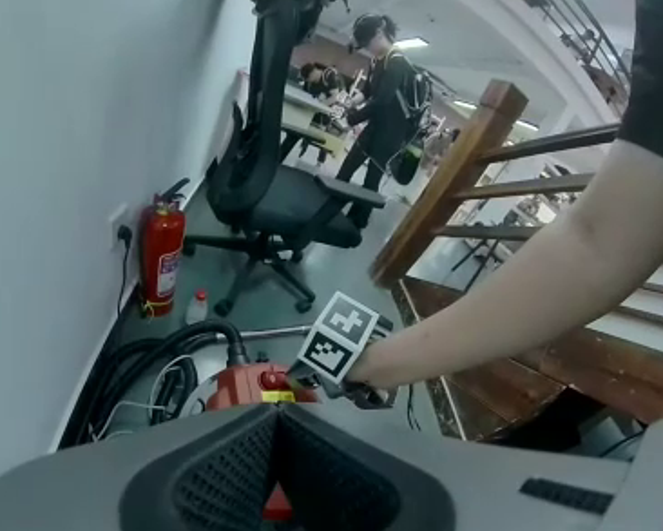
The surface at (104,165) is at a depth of 16 inches.
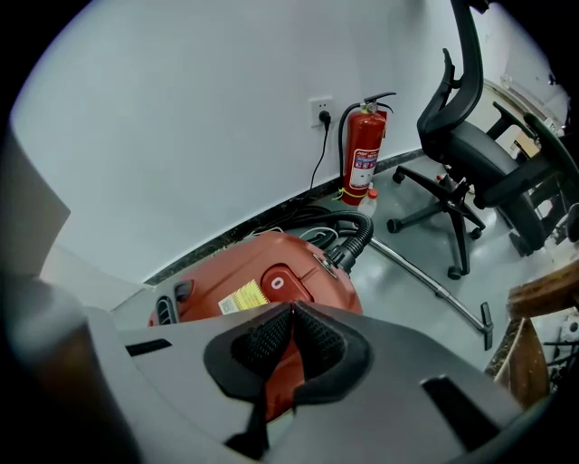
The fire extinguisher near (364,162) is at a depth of 18 inches.
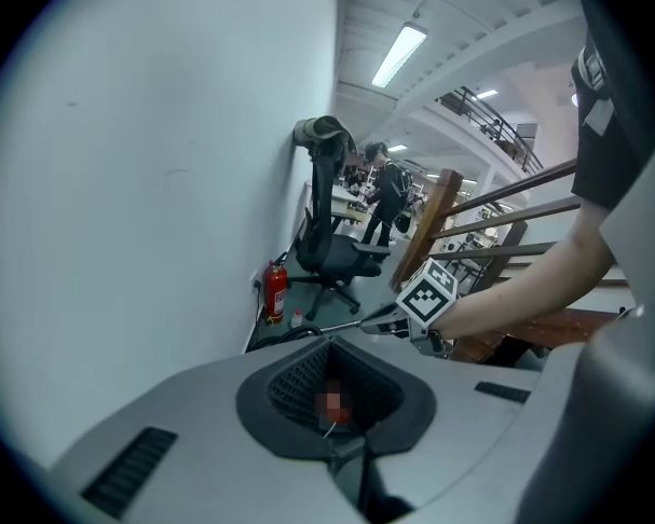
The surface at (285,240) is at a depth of 58 inches.
